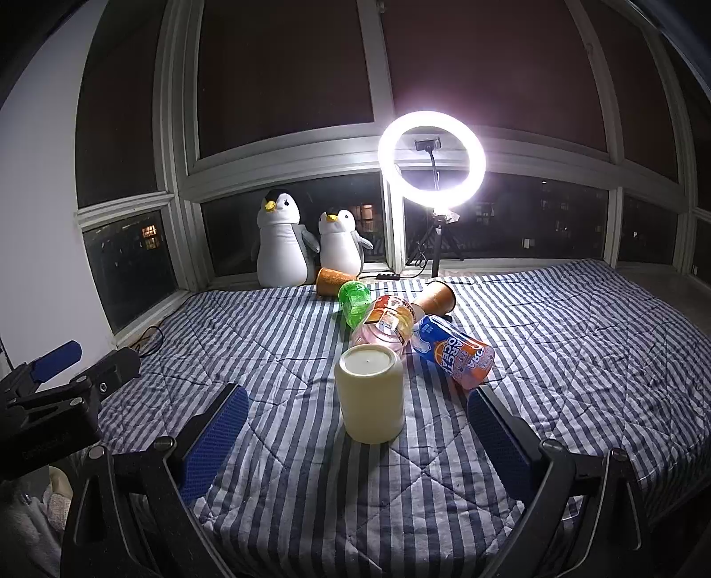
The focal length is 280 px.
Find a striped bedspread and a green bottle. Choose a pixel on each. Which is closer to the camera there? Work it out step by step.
Striped bedspread: pixel (573, 314), depth ≈ 46.1 cm
Green bottle: pixel (354, 295), depth ≈ 53.3 cm
Compare the depths: 46.1 < 53.3
Answer: striped bedspread
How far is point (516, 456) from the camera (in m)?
0.067
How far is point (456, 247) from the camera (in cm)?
82.9
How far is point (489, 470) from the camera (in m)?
0.228
